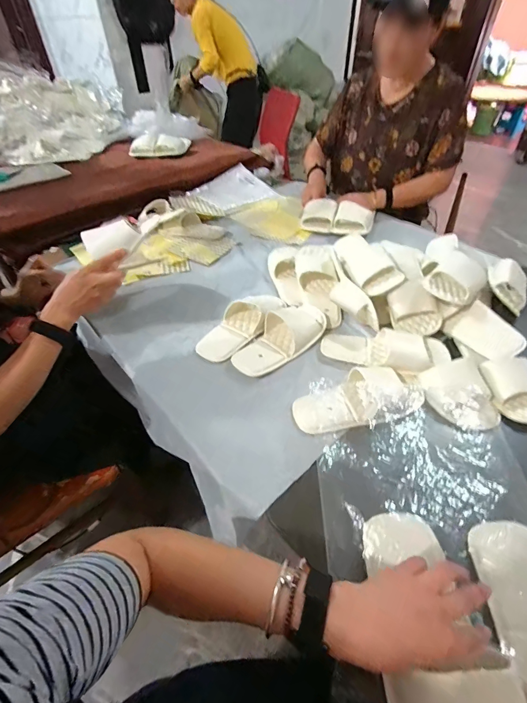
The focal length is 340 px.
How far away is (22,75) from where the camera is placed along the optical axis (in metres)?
1.478

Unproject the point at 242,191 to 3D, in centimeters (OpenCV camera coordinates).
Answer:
(-7.8, -60.3, 129.4)

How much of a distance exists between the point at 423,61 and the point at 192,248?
0.937 metres

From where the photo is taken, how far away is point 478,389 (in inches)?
22.90

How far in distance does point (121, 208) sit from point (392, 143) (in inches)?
36.98

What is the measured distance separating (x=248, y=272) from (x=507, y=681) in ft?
2.835

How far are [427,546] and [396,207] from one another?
1105mm

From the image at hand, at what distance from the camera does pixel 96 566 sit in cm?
28.2

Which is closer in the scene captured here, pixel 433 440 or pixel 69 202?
pixel 433 440

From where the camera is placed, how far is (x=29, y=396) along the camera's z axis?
57.2cm

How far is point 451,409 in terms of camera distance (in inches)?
21.42

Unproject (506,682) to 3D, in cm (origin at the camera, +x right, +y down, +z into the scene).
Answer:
(21.0, 28.7, 29.6)

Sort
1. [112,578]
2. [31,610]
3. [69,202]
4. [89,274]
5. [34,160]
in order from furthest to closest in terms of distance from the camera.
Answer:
1. [34,160]
2. [69,202]
3. [89,274]
4. [112,578]
5. [31,610]

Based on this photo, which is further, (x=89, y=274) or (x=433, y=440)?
(x=89, y=274)

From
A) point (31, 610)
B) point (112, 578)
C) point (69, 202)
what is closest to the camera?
point (31, 610)

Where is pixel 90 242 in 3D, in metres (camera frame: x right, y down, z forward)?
(-0.313, -0.197, 0.620)

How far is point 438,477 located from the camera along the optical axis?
18.40 inches

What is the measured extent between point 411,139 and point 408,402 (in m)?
1.015

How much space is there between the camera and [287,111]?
7.048 ft

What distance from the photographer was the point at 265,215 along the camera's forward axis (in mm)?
1228

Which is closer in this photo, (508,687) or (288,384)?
(508,687)

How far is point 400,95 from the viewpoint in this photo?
1128mm

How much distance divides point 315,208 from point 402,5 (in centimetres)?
51.8
